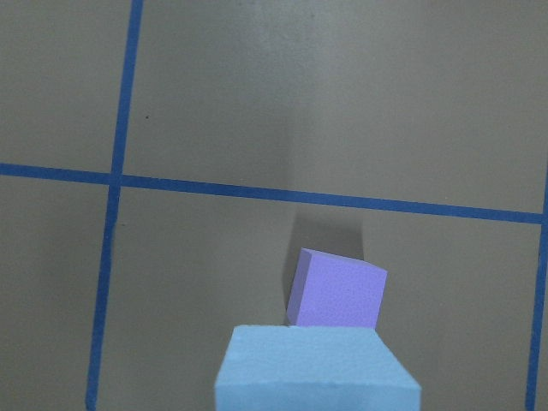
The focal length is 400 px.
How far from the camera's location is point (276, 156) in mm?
358

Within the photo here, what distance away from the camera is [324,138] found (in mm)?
361

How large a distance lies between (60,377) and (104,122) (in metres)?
0.226

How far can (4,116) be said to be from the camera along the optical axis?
0.341 metres

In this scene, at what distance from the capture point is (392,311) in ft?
1.198

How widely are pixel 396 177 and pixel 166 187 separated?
209 mm

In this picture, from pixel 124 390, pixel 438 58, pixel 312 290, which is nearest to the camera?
pixel 312 290

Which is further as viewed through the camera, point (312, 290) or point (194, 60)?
point (194, 60)

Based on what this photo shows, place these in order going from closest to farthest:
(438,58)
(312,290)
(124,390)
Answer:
(312,290)
(124,390)
(438,58)

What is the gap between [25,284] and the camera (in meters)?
0.342

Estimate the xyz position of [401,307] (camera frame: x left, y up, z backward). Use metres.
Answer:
(-0.118, -0.096, -0.366)

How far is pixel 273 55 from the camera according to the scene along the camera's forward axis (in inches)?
14.10

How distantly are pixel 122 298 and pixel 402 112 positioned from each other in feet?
0.997

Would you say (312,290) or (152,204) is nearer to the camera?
(312,290)

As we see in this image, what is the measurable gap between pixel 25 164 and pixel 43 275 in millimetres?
97

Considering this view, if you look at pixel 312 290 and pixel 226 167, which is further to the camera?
pixel 226 167

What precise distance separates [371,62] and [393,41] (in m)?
0.029

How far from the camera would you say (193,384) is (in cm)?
35.1

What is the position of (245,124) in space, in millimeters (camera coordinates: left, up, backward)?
(26, 72, -356)

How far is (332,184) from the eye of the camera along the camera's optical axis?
0.361 metres

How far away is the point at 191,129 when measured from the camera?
0.352 m

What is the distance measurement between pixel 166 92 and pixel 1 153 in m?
0.152

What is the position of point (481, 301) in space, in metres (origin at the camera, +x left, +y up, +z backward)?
(-0.195, -0.092, -0.372)
